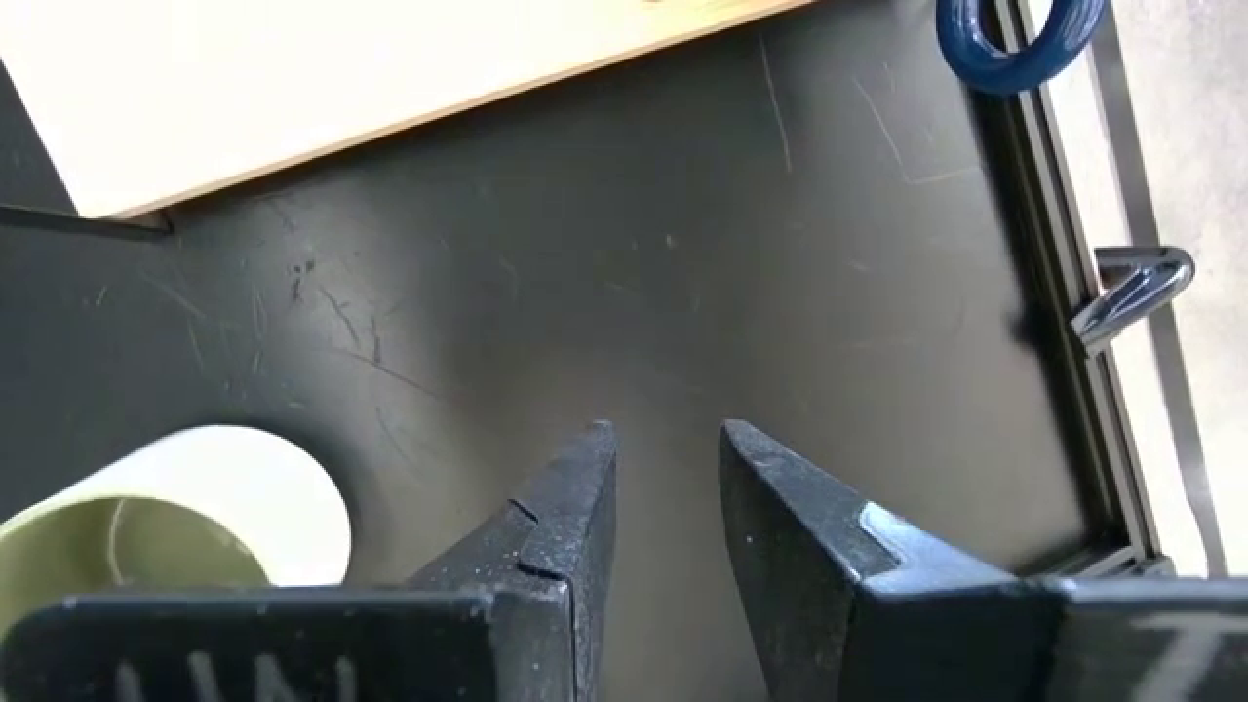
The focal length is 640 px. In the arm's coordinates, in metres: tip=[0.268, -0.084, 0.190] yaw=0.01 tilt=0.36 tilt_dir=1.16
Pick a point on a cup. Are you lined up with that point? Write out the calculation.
Cup: pixel (215, 509)
Going straight down, the gripper lands at: (580, 378)
Error right in the image ≈ -0.121 m
Error up in the image ≈ -0.033 m
Image right, in the arm's axes = (cos(yaw), sin(yaw)) = (cos(0.01), sin(0.01)) = (1.000, 0.010)
Image up, in the arm's axes = (-sin(yaw), cos(yaw)) = (-0.010, 1.000)
Move = error right × image right + error up × image up = -0.121 × (1.000, 0.010) + (-0.033) × (-0.010, 1.000) = (-0.121, -0.034) m
Target = tip + move = (0.268, -0.084) + (-0.121, -0.034) = (0.147, -0.118) m
Distance to move = √((-0.121)² + (-0.034)²) = 0.126 m
Lined up (within 0.02 m)? 0.126 ≥ 0.02, so no
